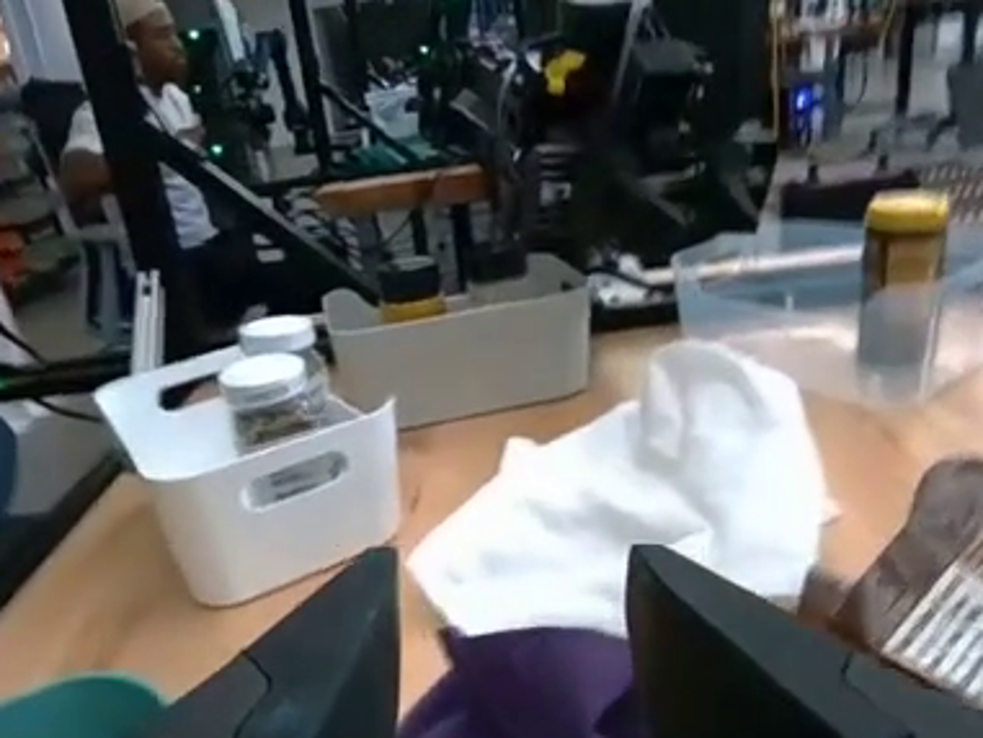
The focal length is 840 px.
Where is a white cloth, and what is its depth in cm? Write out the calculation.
Pixel: (687, 476)
Edge pixels: (419, 545), (815, 449)
Size in pixels = √((815 − 419)² + (545 − 449)²) = 407 px
Actual size ≈ 19.4 cm
Distance from the camera = focal length × actual size / size in pixels = 840 × 19.4 / 407 = 40.0 cm
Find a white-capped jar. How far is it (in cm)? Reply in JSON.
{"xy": [279, 334], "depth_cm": 50.4}
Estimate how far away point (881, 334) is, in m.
0.54
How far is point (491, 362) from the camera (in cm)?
61.1
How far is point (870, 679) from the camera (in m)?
0.07
